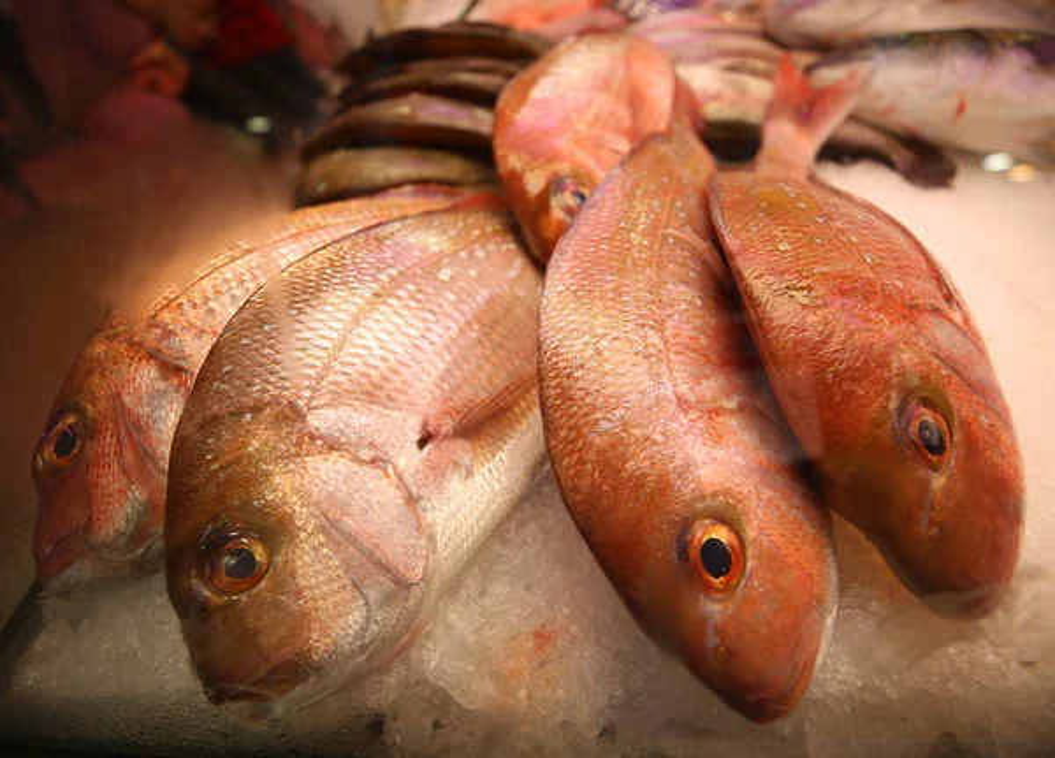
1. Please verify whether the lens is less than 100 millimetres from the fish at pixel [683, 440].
No
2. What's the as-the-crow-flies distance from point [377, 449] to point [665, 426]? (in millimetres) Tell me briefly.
It comes to 145 millimetres.
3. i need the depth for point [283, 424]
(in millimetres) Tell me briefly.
Point [283, 424] sits about 376 millimetres away.
